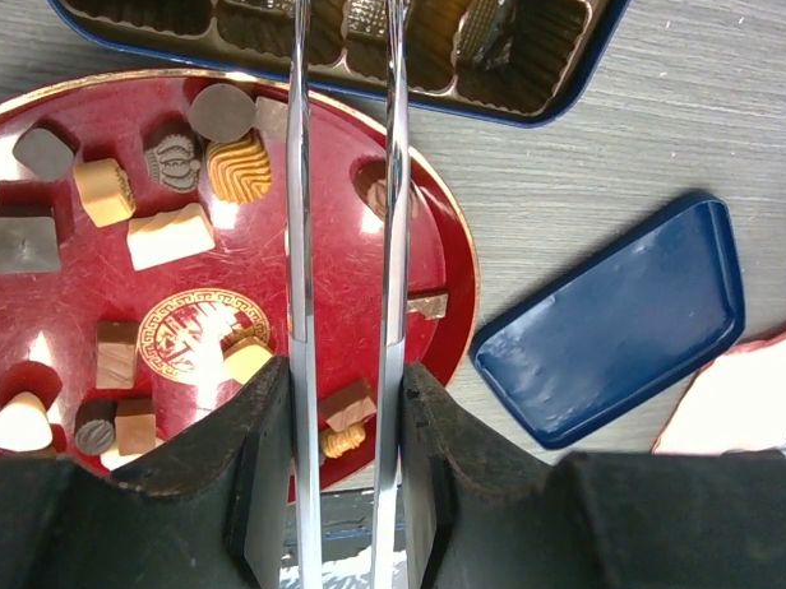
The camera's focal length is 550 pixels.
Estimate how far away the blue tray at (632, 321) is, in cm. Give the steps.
Actual span ≈ 19.2 cm
Opposite edges: (504, 405), (736, 252)
Span in pixels = √((736 − 504)² + (405 − 252)²) = 278 px
Distance = focal length × actual span ÷ span in pixels = 550 × 19.2 ÷ 278 = 38.0 cm
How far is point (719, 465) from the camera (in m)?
0.034
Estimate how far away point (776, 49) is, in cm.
28.8
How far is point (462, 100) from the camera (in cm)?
20.5
